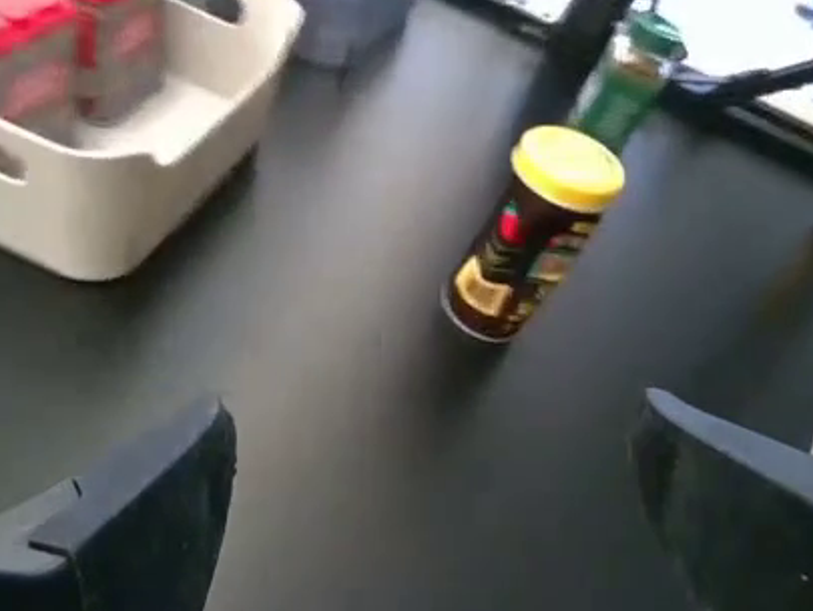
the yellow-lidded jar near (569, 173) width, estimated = 4.6 cm
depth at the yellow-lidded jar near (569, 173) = 28.4 cm
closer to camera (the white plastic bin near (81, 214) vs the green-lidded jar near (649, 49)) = the white plastic bin
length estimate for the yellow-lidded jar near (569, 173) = 11.6 cm
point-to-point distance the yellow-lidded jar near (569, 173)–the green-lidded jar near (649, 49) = 23.6 cm
